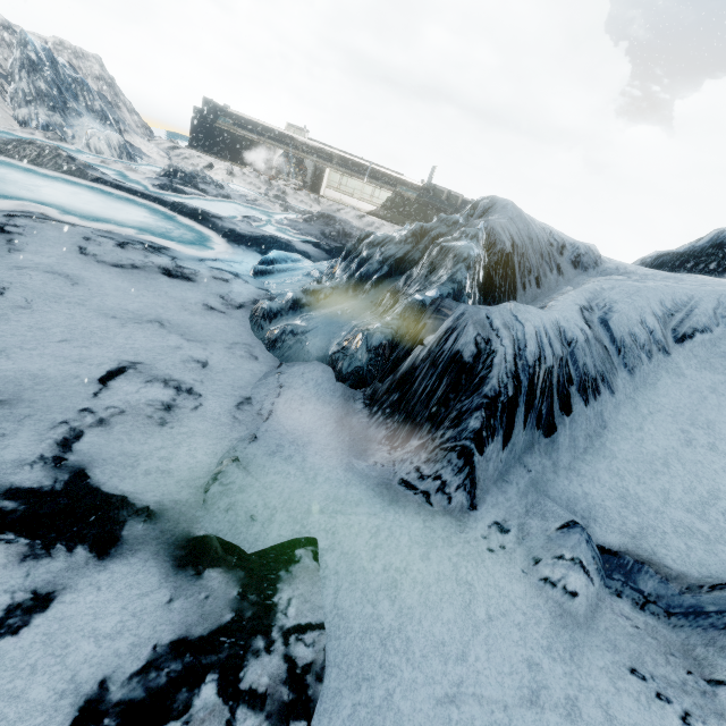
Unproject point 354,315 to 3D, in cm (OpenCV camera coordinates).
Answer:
(-21, -116, 895)

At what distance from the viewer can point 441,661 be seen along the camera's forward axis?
10.9ft

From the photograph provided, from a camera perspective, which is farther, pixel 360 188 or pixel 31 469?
pixel 360 188

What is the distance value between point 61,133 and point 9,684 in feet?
105

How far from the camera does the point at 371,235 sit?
1054 centimetres

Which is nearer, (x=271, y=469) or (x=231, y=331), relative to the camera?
(x=271, y=469)

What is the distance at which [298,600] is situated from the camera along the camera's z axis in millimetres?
3662

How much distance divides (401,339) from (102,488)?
17.0ft

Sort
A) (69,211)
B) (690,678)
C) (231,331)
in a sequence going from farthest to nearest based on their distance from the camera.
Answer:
(69,211) → (231,331) → (690,678)

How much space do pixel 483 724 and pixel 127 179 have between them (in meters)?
27.0

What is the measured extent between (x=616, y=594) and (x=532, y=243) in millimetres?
8656

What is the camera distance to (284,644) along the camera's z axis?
3309 mm

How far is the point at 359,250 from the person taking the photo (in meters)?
10.4

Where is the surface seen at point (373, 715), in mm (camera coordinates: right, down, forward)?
(90, 2936, 3025)

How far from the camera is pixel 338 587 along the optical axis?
3.84 m

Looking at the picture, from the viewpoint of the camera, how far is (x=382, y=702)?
3.09m

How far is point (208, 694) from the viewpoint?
9.61 feet

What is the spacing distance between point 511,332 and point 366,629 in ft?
13.3

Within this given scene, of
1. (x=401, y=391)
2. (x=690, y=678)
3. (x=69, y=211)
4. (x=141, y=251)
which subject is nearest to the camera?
(x=690, y=678)

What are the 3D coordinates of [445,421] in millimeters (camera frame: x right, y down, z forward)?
(1174, 834, 5184)

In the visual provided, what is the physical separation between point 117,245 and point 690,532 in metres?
14.4

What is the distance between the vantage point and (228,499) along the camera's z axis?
189 inches

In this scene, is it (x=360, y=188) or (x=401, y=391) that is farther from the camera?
(x=360, y=188)
